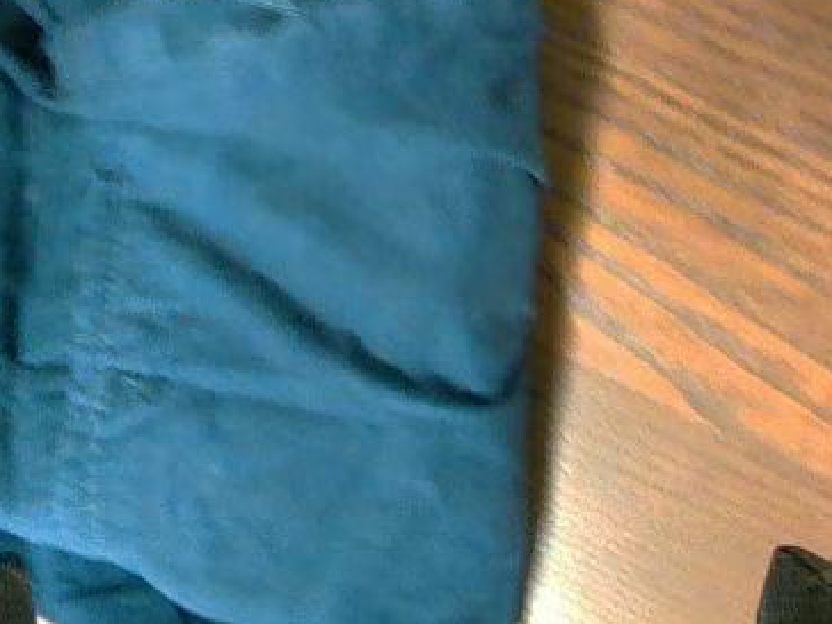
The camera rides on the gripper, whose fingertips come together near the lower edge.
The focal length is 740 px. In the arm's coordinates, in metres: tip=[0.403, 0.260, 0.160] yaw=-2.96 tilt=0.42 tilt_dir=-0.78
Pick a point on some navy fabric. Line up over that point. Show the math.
Navy fabric: pixel (181, 398)
Where the gripper would land: (501, 418)
Error right in the image ≈ -0.098 m
Error up in the image ≈ 0.003 m
Image right, in the arm's axes = (cos(yaw), sin(yaw)) = (cos(-2.96), sin(-2.96)) = (-0.984, -0.181)
Image up, in the arm's axes = (-sin(yaw), cos(yaw)) = (0.181, -0.984)
Move = error right × image right + error up × image up = -0.098 × (-0.984, -0.181) + 0.003 × (0.181, -0.984) = (0.097, 0.015) m
Target = tip + move = (0.403, 0.260) + (0.097, 0.015) = (0.500, 0.275) m
Distance to move = √(0.097² + 0.015²) = 0.098 m
Lined up before moving (within 0.02 m)? 0.098 ≥ 0.02, so no
